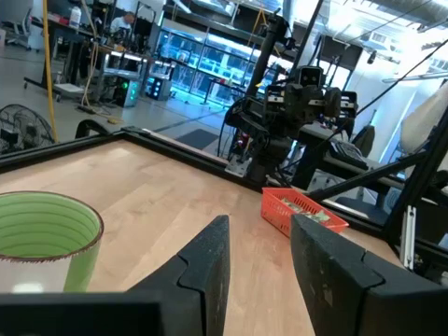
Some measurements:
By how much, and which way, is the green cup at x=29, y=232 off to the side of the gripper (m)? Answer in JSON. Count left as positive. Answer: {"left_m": 0.172}
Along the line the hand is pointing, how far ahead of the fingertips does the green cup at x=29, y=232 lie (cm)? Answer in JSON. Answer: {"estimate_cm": 11.2}
